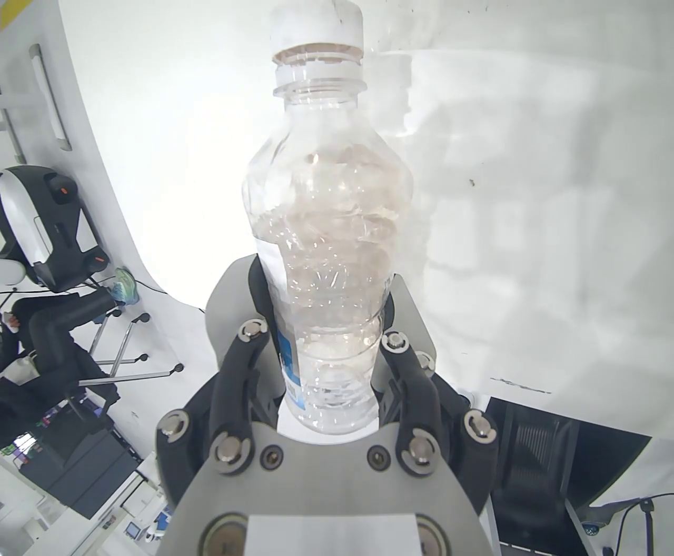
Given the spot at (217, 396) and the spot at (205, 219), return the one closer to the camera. the spot at (217, 396)
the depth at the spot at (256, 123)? approximately 0.143m
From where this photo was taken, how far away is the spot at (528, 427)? approximately 0.562m
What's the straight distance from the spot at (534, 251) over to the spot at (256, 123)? approximately 0.165m
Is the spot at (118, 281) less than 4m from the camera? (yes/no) yes
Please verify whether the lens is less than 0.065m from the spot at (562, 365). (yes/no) no
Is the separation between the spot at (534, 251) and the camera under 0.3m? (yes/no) yes
